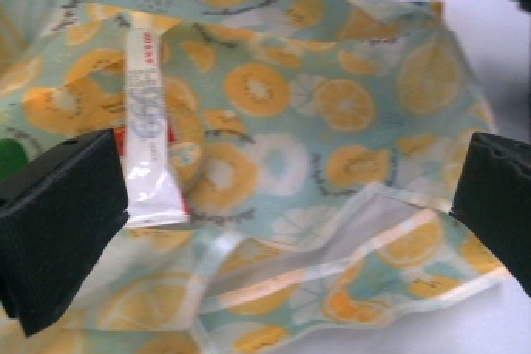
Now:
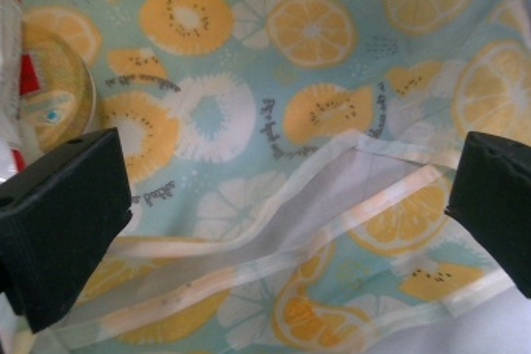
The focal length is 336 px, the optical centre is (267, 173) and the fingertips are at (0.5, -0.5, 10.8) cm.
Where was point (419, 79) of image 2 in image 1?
[419, 147]
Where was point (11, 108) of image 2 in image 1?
[168, 155]
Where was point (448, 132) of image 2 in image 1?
[439, 185]
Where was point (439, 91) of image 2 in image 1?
[433, 157]
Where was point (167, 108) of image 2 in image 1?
[246, 156]
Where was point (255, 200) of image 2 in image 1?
[314, 223]
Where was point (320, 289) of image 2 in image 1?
[354, 288]
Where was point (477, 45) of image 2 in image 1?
[459, 129]
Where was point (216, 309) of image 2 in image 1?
[288, 297]
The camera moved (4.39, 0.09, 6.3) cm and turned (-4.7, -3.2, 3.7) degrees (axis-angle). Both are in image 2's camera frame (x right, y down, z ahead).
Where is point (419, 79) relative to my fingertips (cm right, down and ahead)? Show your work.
Match in image 1: (419, 147)
Lens distortion: small
With the camera's turn undone = (419, 147) rotated by (4.7, 3.2, -3.7) degrees = (441, 107)
Parallax in y = 107 - 79 = 28 px
Pixels from centre = 107 - 173 = -66 px
Depth = (focal length * move down - pixels from centre * move ahead) / parallax = (336 * 0.09 - (-66) * 6.3) / 28 = (30.24 - (-415.8)) / 28 = 446.04 / 28 = 15.9 cm
Right of the camera = (x - centre x) * depth / focal length = (419 - 267) * 15.9 / 336 = 7.2 cm
Down from the camera = (y - centre y) * depth / focal length = (79 - 173) * 15.9 / 336 = -4.4 cm
Offset = (right, down, depth) - fingertips = (7.2, -4.4, 15.9) - (0.5, -0.5, 10.8) = (6.7, -3.9, 5.1) cm
If I closed now, would that point be between the fingertips? no
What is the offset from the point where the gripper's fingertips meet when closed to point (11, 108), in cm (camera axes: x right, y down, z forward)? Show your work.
Match in image 1: (168, 155)
Lens distortion: small
With the camera's turn undone = (168, 155) rotated by (4.7, 3.2, -3.7) degrees = (186, 133)
Parallax in x = 186 - 11 = 175 px
Pixels from centre = 186 - 267 = -81 px
Depth = (focal length * move right - pixels from centre * move ahead) / parallax = (336 * 4.39 - (-81) * 6.3) / 175 = (1475.04 - (-510.3)) / 175 = 1985.34 / 175 = 11.3 cm
Right of the camera = (x - centre x) * depth / focal length = (11 - 267) * 11.3 / 336 = -8.6 cm
Down from the camera = (y - centre y) * depth / focal length = (108 - 173) * 11.3 / 336 = -2.2 cm
Offset = (right, down, depth) - fingertips = (-8.6, -2.2, 11.3) - (0.5, -0.5, 10.8) = (-9.1, -1.7, 0.5) cm
If I closed now, would that point be between the fingertips? no
